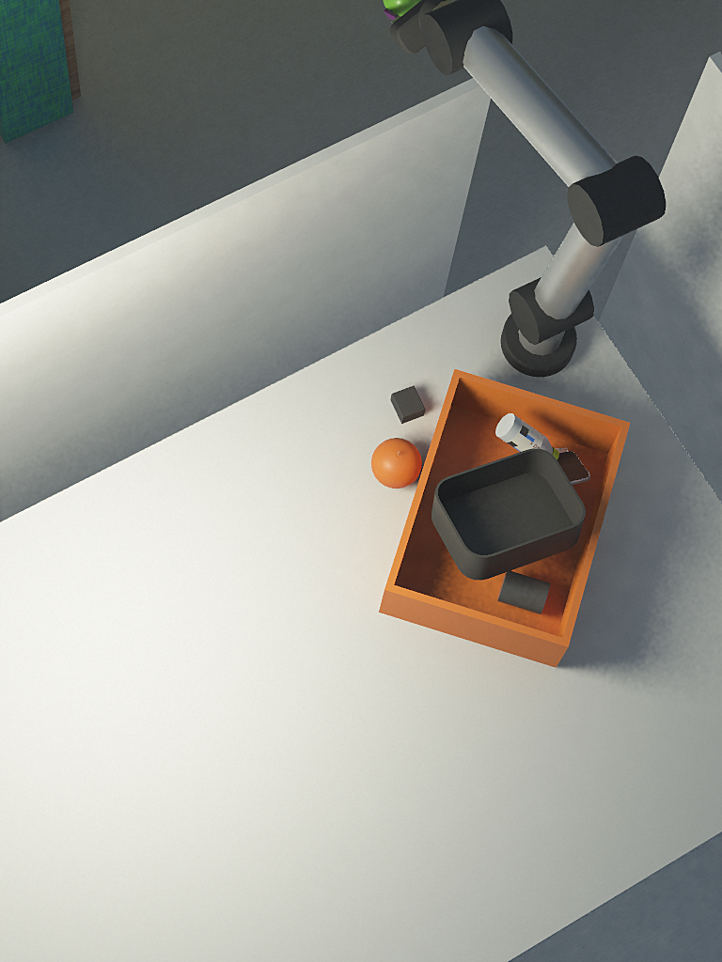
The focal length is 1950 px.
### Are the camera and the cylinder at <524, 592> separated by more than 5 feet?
Yes

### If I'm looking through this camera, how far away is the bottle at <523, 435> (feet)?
10.3

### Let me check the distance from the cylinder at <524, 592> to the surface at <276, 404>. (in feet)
1.7

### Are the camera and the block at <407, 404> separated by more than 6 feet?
Yes

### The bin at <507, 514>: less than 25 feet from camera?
Yes

